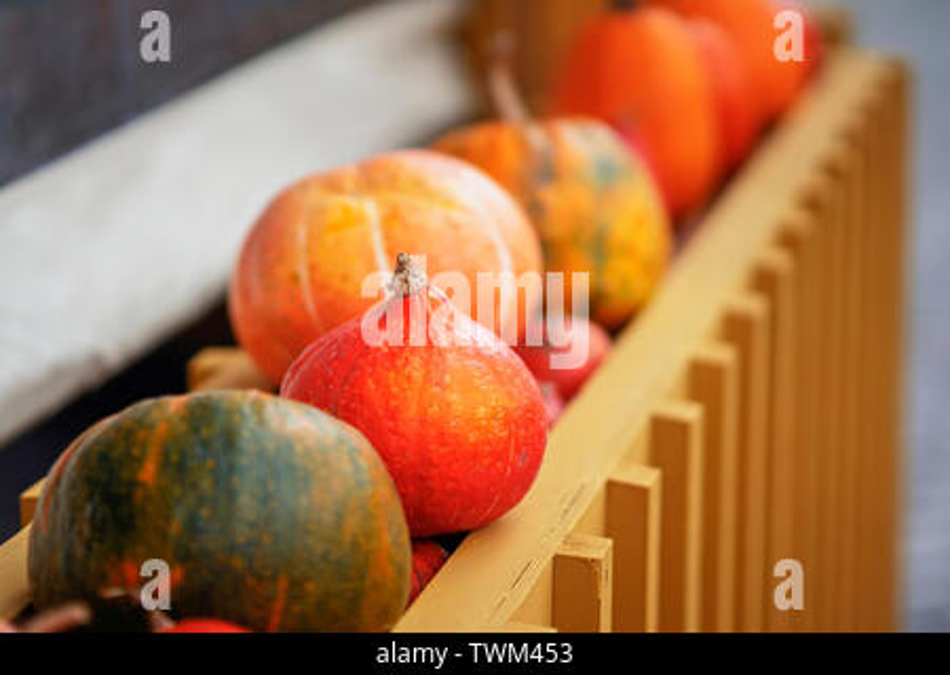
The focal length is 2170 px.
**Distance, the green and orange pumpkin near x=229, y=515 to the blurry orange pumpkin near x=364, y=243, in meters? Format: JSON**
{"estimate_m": 0.38}

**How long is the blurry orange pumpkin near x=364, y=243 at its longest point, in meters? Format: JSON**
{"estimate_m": 0.23}

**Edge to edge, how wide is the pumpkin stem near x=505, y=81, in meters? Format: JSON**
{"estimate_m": 0.02}

